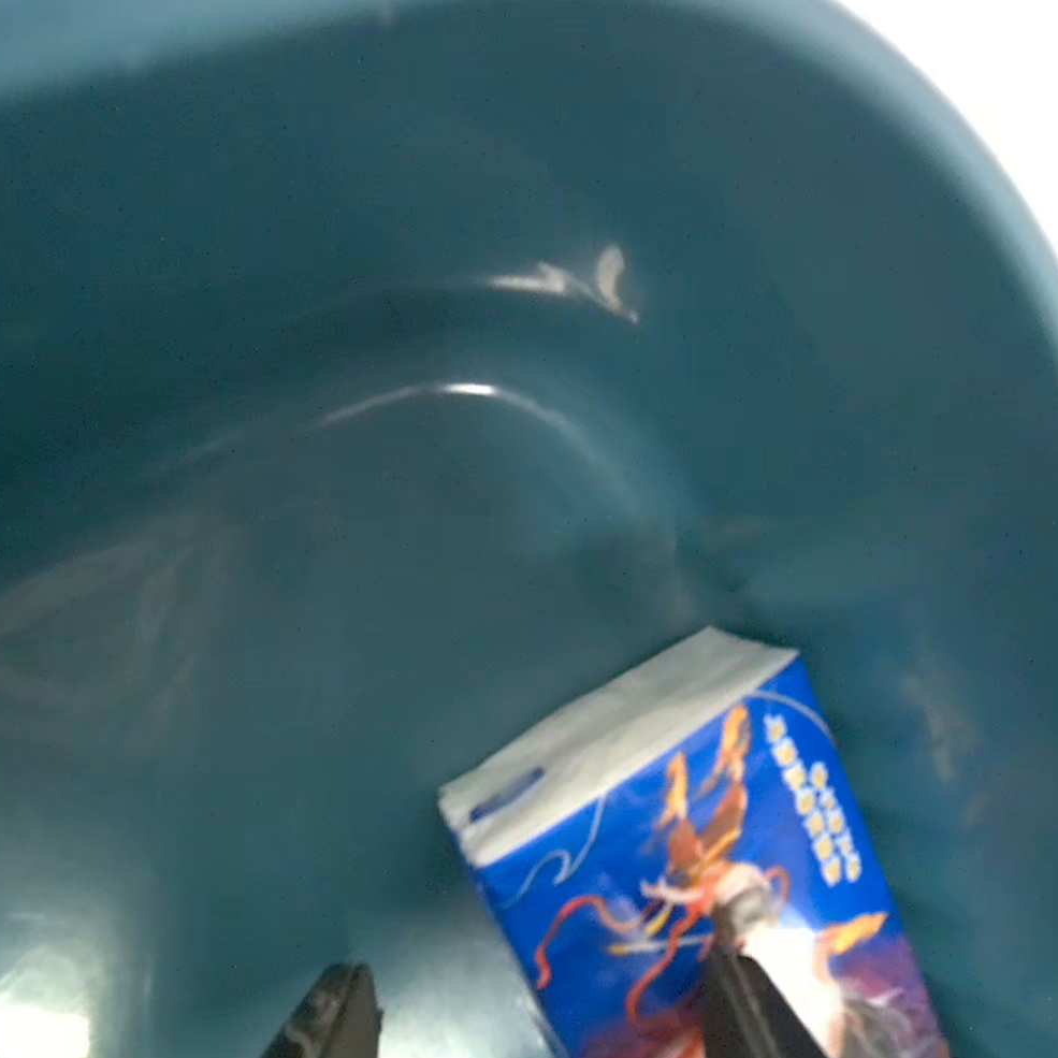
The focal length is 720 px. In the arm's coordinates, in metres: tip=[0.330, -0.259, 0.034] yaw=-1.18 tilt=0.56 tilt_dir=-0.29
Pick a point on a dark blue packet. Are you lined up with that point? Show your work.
Dark blue packet: pixel (625, 823)
Spot straight below the gripper: (521, 987)
Offset right in the picture ~ 0.010 m
Offset up in the picture ~ 0.022 m
Picture right, in the arm's axes = (cos(yaw), sin(yaw)) = (cos(-1.18), sin(-1.18)) = (0.381, -0.925)
Picture up, in the arm's axes = (-sin(yaw), cos(yaw)) = (0.925, 0.381)
Move = offset right * picture right + offset up * picture up = 0.010 * (0.381, -0.925) + 0.022 * (0.925, 0.381) = (0.024, -0.001) m
Goal = tip + move = (0.330, -0.259) + (0.024, -0.001) = (0.354, -0.260) m
Length of the move = sqrt(0.024**2 + (-0.001)**2) = 0.024 m
Lined up (within 0.02 m)? 0.024 >= 0.02, so no
